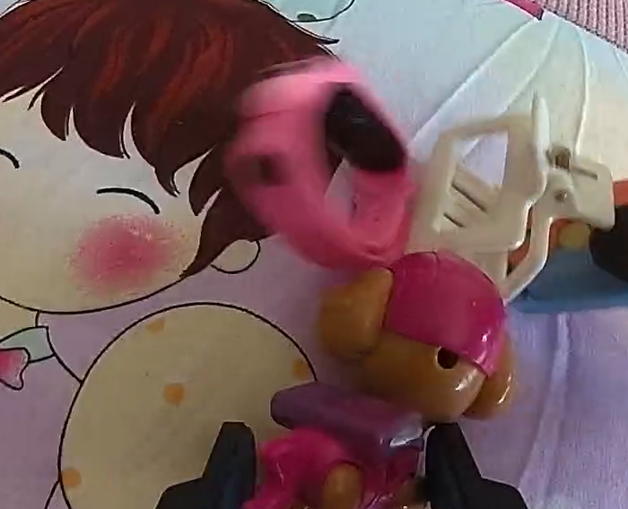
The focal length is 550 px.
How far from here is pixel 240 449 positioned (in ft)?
0.331

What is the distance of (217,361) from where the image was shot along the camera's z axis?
0.131 m

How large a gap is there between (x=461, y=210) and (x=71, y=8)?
0.523 ft

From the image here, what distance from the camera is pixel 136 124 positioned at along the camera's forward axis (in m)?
0.158

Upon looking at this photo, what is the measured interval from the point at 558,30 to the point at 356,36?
125 mm

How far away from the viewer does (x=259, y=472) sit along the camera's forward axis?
102 millimetres

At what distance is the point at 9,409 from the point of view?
0.114 meters

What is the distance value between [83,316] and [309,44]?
12.4 centimetres

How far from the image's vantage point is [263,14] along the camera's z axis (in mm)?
196

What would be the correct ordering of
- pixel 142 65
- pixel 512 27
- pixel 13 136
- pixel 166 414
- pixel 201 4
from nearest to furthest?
1. pixel 166 414
2. pixel 13 136
3. pixel 142 65
4. pixel 201 4
5. pixel 512 27

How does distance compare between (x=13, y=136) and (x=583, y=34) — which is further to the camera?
(x=583, y=34)

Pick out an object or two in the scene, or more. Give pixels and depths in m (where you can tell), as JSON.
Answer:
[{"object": "clip", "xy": [500, 185]}, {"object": "brown toy dog", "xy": [410, 373], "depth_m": 0.109}]

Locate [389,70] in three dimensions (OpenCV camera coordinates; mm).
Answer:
(27, -68, 194)

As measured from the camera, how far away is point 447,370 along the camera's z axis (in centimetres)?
10.8

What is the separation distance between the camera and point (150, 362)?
127mm

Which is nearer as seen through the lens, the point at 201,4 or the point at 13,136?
the point at 13,136

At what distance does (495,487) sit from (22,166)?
0.146 meters

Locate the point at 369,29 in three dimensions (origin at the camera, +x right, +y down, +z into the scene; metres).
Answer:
(0.021, -0.090, 0.205)
